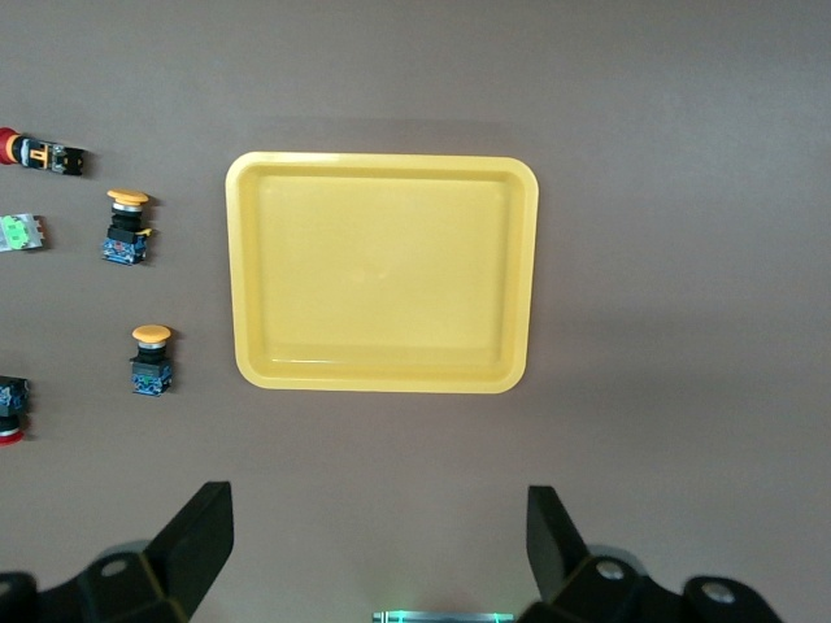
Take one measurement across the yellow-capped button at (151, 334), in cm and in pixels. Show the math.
Actual size ≈ 4.1 cm
Edge pixels: (133, 334), (170, 334)
Apparent size = 170 - 133 = 37 px
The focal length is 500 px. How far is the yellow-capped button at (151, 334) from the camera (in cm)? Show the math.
Depth = focal length · actual size / apparent size = 500 · 4.1 / 37 = 55.4 cm
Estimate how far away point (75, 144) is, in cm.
55.2
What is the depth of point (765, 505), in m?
0.649
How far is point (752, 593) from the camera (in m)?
0.097
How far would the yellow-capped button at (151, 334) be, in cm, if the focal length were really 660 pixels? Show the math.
Depth = focal length · actual size / apparent size = 660 · 4.1 / 37 = 73.1 cm
